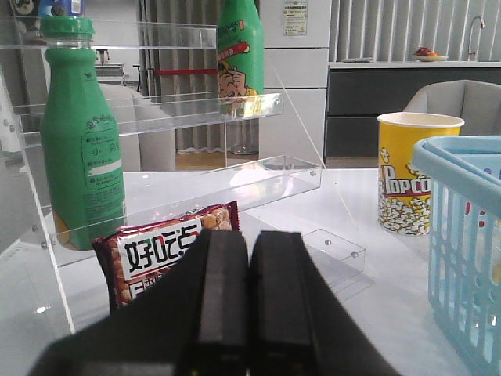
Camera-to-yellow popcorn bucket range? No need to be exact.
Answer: 580mm.
